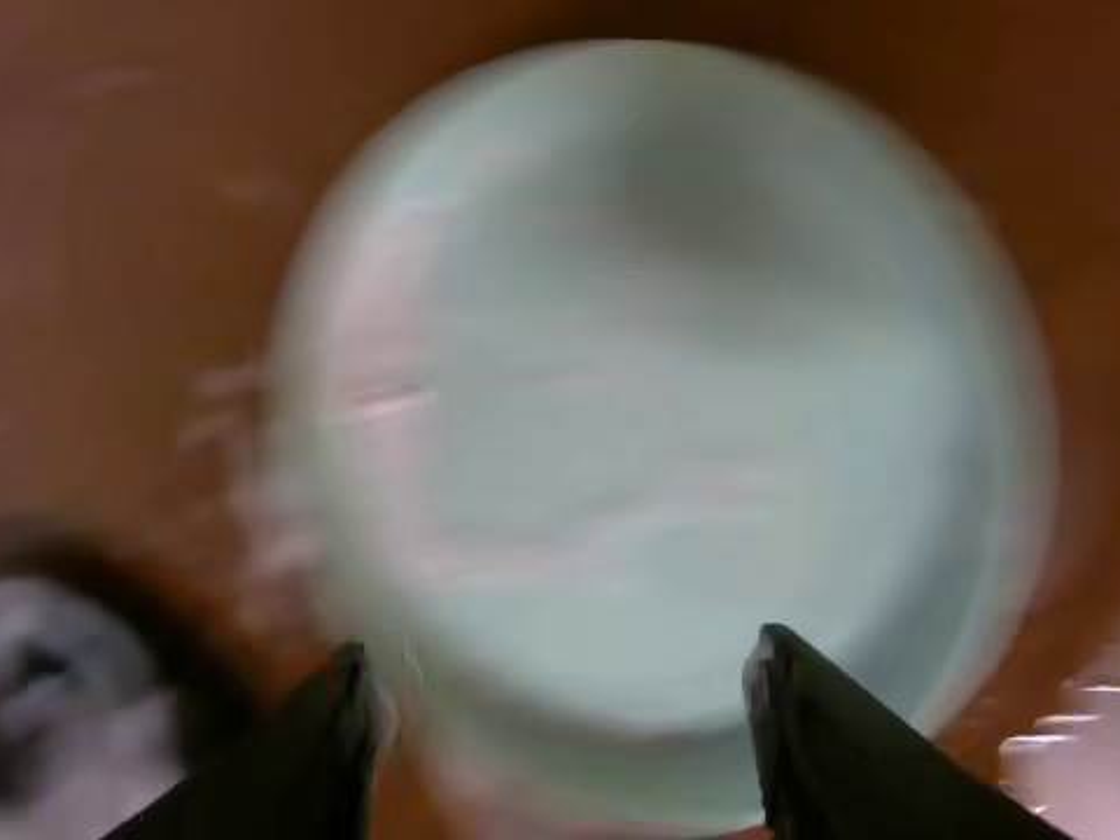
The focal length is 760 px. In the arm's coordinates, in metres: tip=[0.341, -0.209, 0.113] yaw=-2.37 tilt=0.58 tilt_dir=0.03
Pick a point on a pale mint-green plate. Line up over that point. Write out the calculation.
Pale mint-green plate: at (661, 416)
Where the gripper would land: (738, 529)
Error right in the image ≈ -0.021 m
Error up in the image ≈ 0.029 m
Image right, in the arm's axes = (cos(yaw), sin(yaw)) = (cos(-2.37), sin(-2.37)) = (-0.717, -0.697)
Image up, in the arm's axes = (-sin(yaw), cos(yaw)) = (0.697, -0.717)
Move = error right × image right + error up × image up = -0.021 × (-0.717, -0.697) + 0.029 × (0.697, -0.717) = (0.035, -0.006) m
New position = tip + move = (0.341, -0.209) + (0.035, -0.006) = (0.376, -0.215) m
Length of the move = √(0.035² + (-0.006)²) = 0.036 m
Already lined up (within 0.02 m)? 0.036 ≥ 0.02, so no
